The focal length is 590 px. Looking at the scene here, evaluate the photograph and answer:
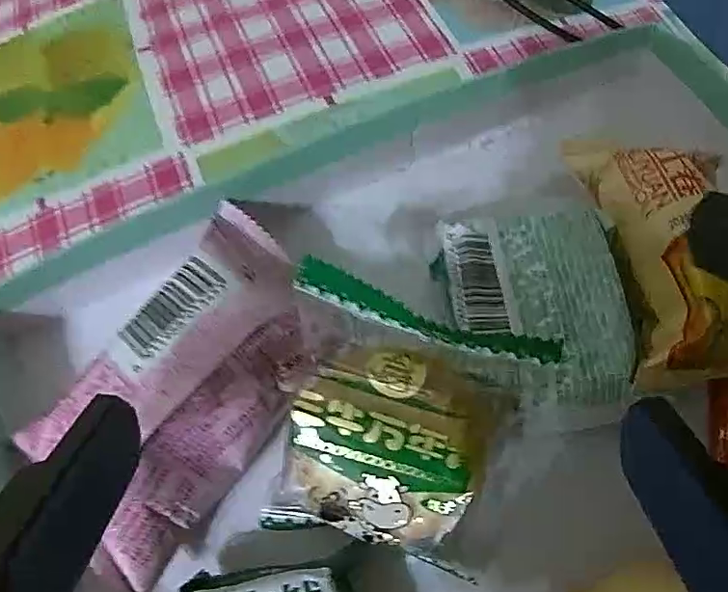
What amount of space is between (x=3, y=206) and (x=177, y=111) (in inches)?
3.24

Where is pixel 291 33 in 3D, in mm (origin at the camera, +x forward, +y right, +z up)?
(236, -32, 112)

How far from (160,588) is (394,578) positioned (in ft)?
0.222

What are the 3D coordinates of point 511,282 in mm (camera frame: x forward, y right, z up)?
(162, 41, 3)

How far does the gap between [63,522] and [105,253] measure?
0.113 metres

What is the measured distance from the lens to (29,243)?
0.199 meters

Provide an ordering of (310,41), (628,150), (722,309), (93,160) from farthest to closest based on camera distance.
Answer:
1. (310,41)
2. (93,160)
3. (628,150)
4. (722,309)

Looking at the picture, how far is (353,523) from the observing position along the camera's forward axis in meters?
0.142

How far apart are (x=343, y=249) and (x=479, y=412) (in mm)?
83

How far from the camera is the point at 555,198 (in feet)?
0.669

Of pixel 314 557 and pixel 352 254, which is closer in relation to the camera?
pixel 314 557

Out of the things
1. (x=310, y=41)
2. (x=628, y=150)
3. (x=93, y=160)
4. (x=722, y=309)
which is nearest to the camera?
(x=722, y=309)

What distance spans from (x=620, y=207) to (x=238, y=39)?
171 mm

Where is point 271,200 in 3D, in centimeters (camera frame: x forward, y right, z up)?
(19.0, -3.0, 3.1)

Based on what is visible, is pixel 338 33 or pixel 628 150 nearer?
pixel 628 150

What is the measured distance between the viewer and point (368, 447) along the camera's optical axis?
0.448ft

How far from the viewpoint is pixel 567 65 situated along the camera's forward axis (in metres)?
0.206

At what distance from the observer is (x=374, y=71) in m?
0.230

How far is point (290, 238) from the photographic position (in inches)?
7.77

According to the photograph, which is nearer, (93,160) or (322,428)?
(322,428)

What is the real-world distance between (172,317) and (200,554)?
0.230ft

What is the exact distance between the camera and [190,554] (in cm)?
15.6

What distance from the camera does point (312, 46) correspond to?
0.233 meters
